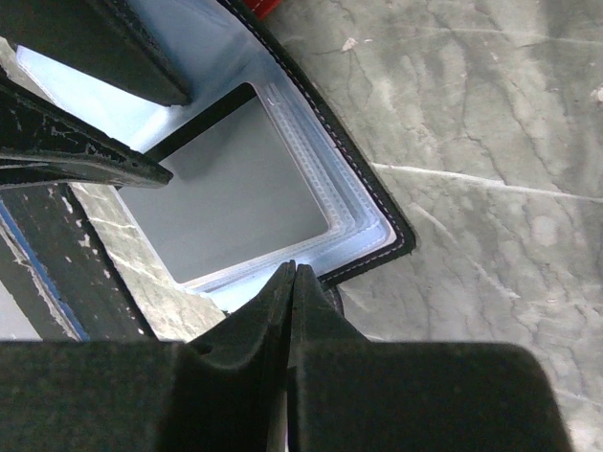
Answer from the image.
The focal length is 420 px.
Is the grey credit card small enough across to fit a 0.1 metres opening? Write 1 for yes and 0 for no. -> 1
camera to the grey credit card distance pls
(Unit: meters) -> 0.151 metres.
